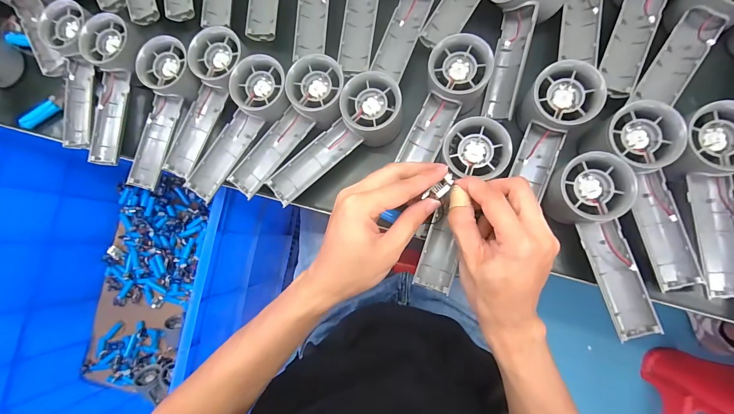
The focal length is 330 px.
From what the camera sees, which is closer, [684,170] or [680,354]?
[684,170]

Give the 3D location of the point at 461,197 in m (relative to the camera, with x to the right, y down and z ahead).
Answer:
(0.076, -0.008, 0.264)

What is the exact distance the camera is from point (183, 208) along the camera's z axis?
80.4cm

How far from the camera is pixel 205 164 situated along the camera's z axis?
0.35 metres

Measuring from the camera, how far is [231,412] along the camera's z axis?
29.6 cm

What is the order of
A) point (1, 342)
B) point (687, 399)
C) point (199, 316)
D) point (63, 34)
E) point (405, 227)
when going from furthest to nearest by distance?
point (687, 399), point (1, 342), point (199, 316), point (63, 34), point (405, 227)

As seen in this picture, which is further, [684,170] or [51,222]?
[51,222]

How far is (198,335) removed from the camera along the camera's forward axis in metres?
0.49

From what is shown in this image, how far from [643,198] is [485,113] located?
15.9 centimetres

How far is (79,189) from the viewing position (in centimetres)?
71.6

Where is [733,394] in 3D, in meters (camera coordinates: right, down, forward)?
(0.843, 0.432, 0.749)

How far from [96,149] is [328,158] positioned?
261mm

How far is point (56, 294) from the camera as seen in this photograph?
69.8 centimetres

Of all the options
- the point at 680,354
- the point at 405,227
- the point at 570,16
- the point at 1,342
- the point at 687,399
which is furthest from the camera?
the point at 680,354

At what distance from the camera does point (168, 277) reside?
2.545 feet

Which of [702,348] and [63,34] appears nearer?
[63,34]

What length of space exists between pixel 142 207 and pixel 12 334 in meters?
0.32

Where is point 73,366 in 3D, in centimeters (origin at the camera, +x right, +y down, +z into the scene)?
(-67.3, 36.5, 74.6)

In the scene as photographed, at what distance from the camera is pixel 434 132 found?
323mm

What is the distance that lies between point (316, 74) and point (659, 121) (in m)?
0.30

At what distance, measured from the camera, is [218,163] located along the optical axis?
0.35 metres

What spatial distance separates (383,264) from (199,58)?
28.5 centimetres

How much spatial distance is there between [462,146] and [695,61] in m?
0.22
